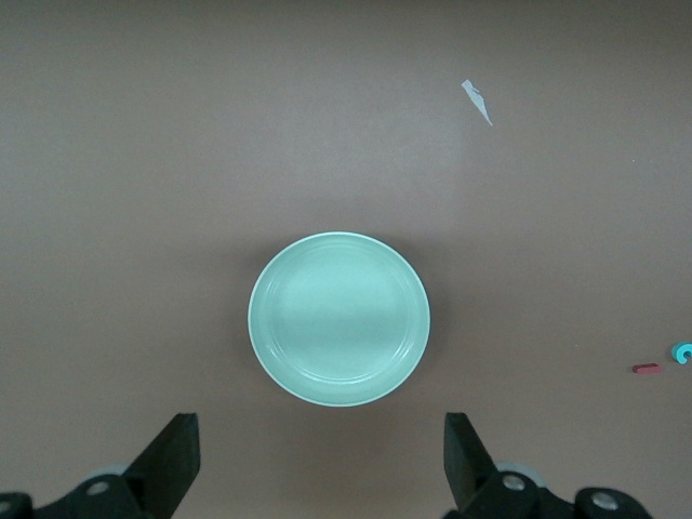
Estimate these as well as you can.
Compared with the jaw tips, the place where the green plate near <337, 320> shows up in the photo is higher.
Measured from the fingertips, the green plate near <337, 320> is 31 centimeters away.
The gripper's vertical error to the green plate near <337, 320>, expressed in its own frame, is 3 centimeters down.
